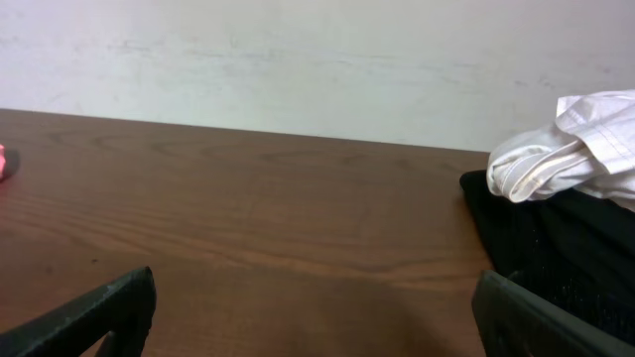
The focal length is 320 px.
Quick one: depth of the spot at pixel (224,115)?
A. 36.3 cm
B. 62.8 cm
B

Of the spot at pixel (601,130) and the spot at pixel (194,52), which is a longer way from the camera?
A. the spot at pixel (601,130)
B. the spot at pixel (194,52)
B

dist the spot at pixel (315,219) to the spot at pixel (602,16)?
A. 155.8 cm
B. 90.5 cm
C. 52.5 cm
C

Compare the depth of the spot at pixel (315,219) and the spot at pixel (456,330). Which is farther?
A. the spot at pixel (315,219)
B. the spot at pixel (456,330)
A

the depth at the spot at pixel (602,16)?
A. 25.2 cm
B. 47.7 cm
B

